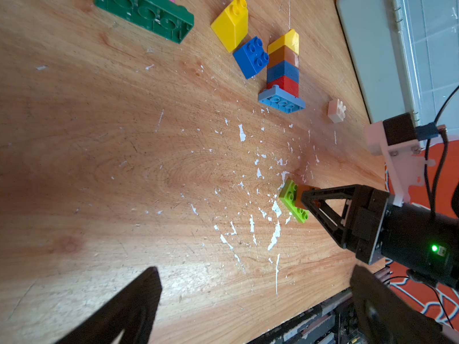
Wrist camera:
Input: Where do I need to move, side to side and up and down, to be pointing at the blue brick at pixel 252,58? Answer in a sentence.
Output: Move 0.2 centimetres left and 9.2 centimetres up to align with the blue brick at pixel 252,58.
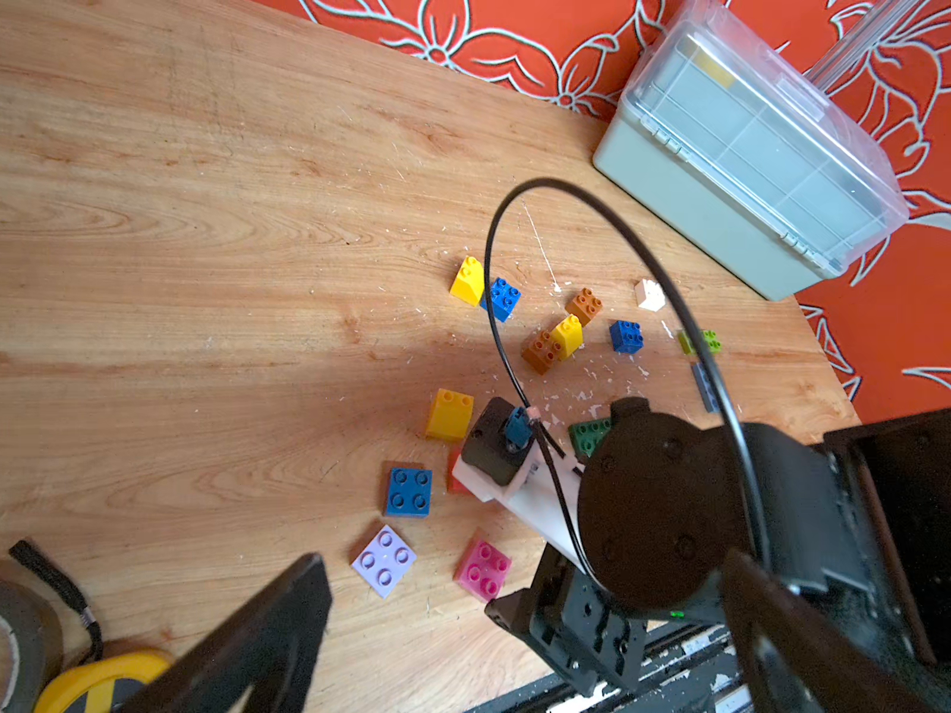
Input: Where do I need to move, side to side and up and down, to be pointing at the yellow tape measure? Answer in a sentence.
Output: Move 21.7 centimetres left and 14.7 centimetres down to align with the yellow tape measure.
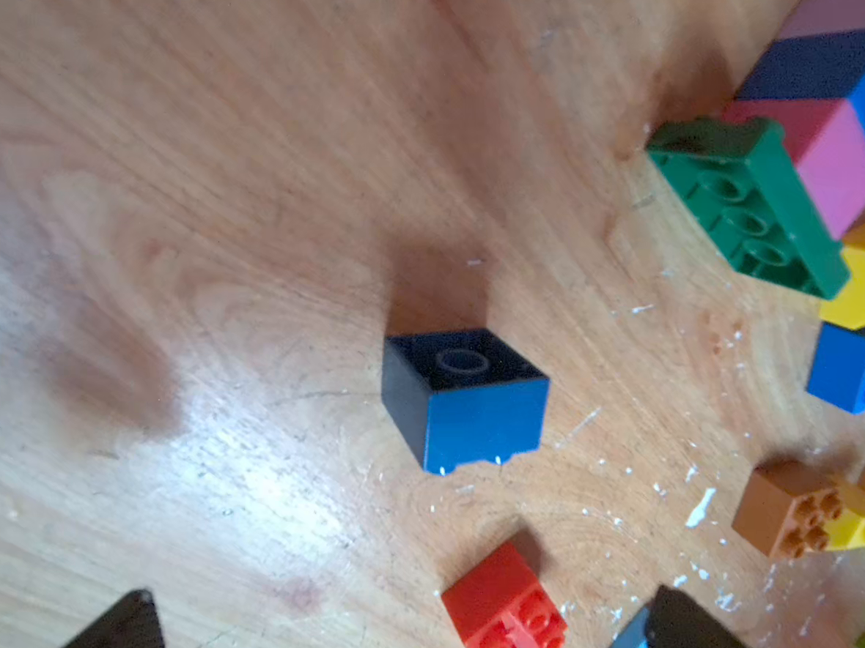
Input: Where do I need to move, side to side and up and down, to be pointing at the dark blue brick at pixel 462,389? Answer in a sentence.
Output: Move 1.4 centimetres right and 3.1 centimetres up to align with the dark blue brick at pixel 462,389.
